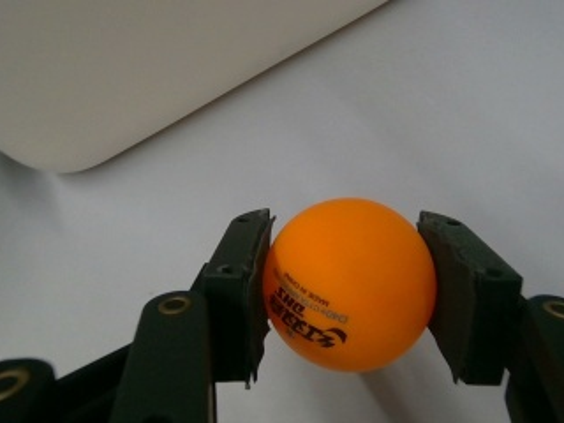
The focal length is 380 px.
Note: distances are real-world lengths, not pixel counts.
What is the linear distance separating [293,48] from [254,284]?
154mm

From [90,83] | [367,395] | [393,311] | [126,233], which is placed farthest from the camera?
[126,233]

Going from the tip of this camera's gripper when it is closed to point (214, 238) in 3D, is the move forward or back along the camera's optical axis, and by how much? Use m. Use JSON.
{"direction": "forward", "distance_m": 0.052}

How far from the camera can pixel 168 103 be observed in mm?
177

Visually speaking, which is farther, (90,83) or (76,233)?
(76,233)

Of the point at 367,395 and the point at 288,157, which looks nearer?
the point at 367,395

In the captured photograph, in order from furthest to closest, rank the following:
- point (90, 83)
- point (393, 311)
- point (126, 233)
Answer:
1. point (126, 233)
2. point (90, 83)
3. point (393, 311)

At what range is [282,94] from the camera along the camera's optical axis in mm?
197

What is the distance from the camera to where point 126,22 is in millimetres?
142

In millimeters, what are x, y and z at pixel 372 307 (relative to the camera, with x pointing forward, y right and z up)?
(63, 15, -16)

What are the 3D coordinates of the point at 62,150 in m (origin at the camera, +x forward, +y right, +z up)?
(0.172, -0.095, 0.026)

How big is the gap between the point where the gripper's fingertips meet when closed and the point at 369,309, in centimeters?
5.0

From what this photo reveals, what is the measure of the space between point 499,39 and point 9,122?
22.3cm

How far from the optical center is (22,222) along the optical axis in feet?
0.62

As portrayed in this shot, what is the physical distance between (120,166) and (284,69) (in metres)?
0.10

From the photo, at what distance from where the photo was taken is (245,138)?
0.19 meters

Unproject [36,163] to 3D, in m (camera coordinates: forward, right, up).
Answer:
(0.176, -0.109, 0.022)

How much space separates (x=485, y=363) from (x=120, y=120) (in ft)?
0.54

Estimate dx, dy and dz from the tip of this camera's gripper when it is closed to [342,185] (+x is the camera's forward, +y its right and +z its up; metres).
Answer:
(0.052, 0.010, 0.017)

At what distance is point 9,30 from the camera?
0.13 m

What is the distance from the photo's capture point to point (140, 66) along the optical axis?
0.516 ft

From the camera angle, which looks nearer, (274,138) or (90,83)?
(90,83)

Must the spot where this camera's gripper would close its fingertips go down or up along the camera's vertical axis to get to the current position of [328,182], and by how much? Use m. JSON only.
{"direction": "up", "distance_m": 0.019}

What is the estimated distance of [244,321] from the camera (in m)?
0.06

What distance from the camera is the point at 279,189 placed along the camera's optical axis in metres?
0.17

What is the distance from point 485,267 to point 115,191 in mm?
170

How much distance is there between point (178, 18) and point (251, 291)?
126mm
